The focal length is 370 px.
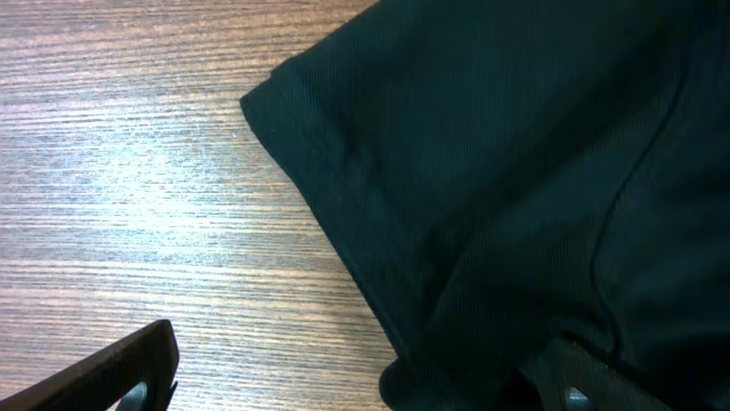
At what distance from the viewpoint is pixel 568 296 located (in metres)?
0.126

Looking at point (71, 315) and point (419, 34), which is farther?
point (71, 315)

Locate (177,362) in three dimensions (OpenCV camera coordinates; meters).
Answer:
(-0.048, 0.041, 0.095)

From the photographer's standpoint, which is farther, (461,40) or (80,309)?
(80,309)

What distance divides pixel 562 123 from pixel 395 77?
5.9 centimetres

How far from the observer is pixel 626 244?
0.123 metres

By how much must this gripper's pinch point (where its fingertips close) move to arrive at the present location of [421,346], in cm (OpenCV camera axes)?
(2.1, 1.5, 3.6)

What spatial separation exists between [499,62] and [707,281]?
0.098 m

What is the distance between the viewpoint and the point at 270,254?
0.142 m

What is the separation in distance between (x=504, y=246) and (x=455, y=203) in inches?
0.86

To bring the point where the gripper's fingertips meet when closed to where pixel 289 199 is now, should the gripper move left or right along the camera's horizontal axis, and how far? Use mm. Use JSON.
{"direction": "left", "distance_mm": 27}

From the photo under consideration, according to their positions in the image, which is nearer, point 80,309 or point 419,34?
point 419,34

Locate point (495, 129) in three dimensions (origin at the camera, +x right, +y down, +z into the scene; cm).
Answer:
(4.6, -2.6, 12.6)

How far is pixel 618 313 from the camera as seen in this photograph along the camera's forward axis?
0.404 ft

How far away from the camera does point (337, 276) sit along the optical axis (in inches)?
5.47

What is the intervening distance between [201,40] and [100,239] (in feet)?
0.294

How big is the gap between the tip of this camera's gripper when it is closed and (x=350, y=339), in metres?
0.048

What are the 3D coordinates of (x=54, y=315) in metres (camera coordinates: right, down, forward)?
(-0.130, 0.047, 0.154)

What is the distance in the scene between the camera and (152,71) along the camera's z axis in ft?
0.471

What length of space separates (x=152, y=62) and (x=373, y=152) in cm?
9.4

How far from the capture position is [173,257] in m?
0.147

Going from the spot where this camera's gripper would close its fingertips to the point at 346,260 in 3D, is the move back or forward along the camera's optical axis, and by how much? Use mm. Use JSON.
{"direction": "forward", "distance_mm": 42}

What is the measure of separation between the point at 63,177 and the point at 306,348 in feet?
0.399

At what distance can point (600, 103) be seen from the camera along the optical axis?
0.123m

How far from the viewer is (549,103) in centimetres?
12.4
